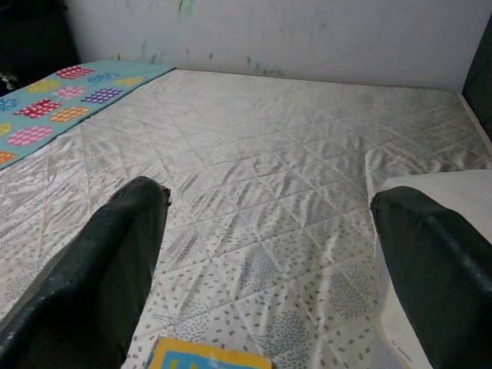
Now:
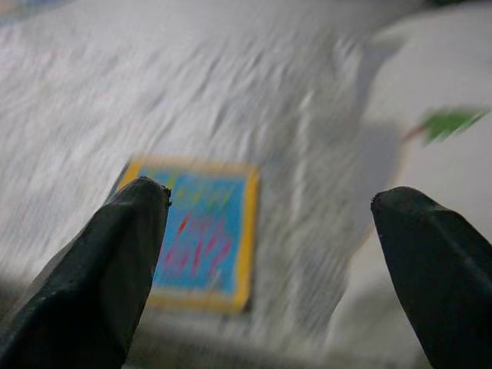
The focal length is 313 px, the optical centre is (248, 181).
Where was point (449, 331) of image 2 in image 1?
on the gripper
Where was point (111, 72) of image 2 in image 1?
hidden
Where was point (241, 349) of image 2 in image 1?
out of view
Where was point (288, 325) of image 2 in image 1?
out of view
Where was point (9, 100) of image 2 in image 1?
[63, 242]
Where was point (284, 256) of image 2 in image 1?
out of view
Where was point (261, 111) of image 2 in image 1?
[284, 265]
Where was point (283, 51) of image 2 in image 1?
[311, 171]
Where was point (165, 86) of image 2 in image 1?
[196, 226]
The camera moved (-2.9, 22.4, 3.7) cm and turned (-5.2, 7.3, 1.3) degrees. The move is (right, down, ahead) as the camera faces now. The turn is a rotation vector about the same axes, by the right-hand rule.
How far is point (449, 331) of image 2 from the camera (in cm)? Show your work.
Match in image 1: it moves with the camera, so can't triangulate
Estimated depth ≈ 6.7 cm
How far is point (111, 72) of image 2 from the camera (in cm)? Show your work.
Match in image 1: hidden, so can't triangulate
Estimated depth ≈ 64.8 cm
